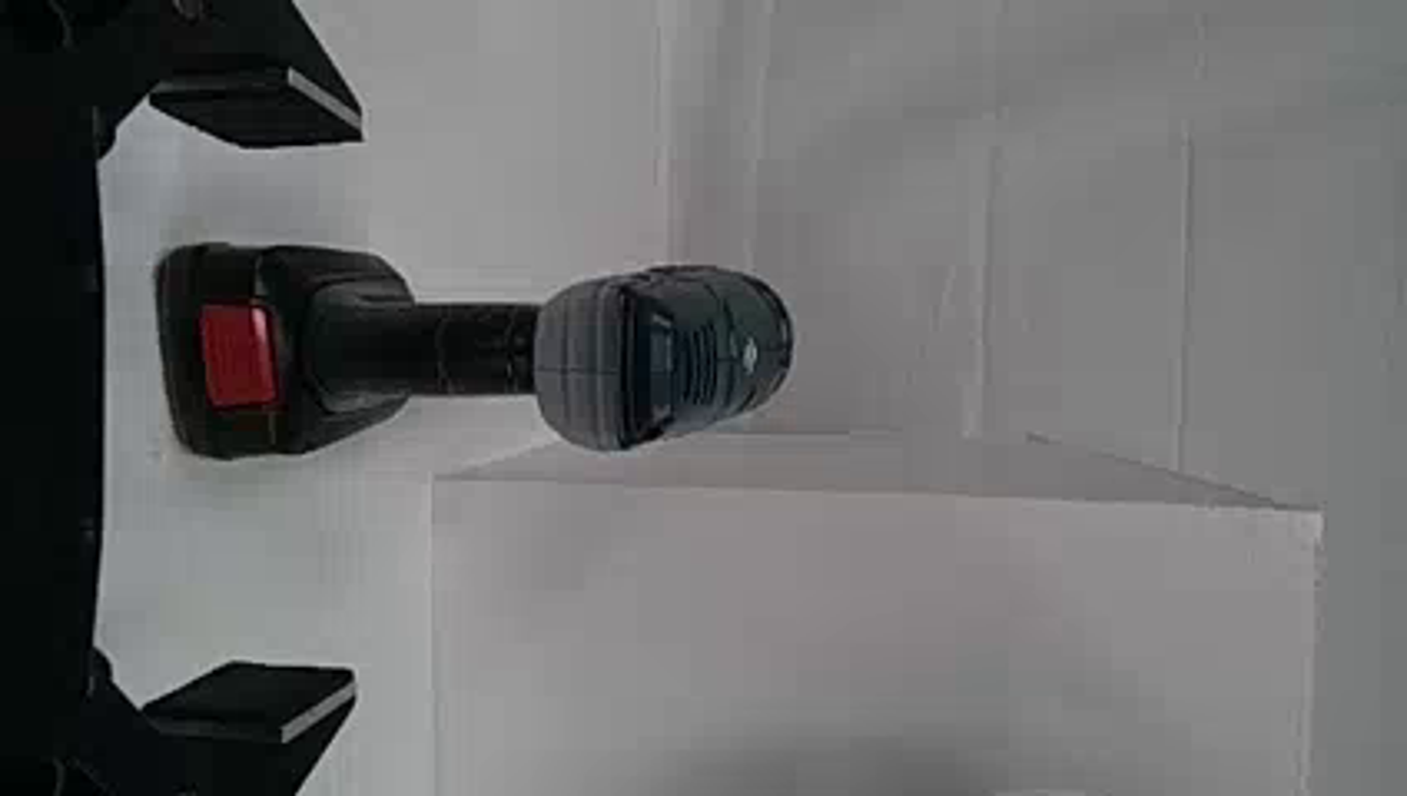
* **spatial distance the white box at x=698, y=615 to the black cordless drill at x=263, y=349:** 21.7cm.
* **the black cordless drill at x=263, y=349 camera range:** 20.6cm.
